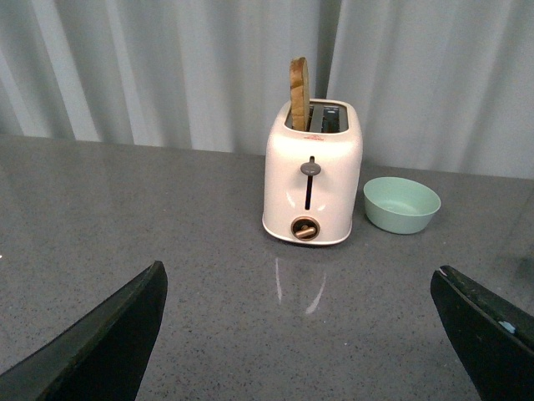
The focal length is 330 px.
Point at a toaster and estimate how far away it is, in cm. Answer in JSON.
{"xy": [312, 164], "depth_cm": 39.2}
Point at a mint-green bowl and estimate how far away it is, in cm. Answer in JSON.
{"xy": [401, 205], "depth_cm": 58.5}
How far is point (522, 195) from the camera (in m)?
0.633
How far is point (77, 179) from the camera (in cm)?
66.8
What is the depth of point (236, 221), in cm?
54.1
